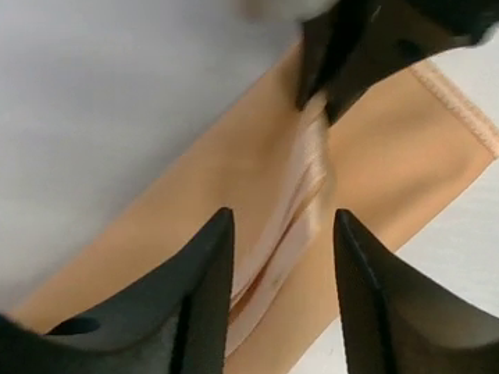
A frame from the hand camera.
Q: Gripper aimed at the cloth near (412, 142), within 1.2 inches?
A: No
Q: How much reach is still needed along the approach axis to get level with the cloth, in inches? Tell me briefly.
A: 2.3 inches.
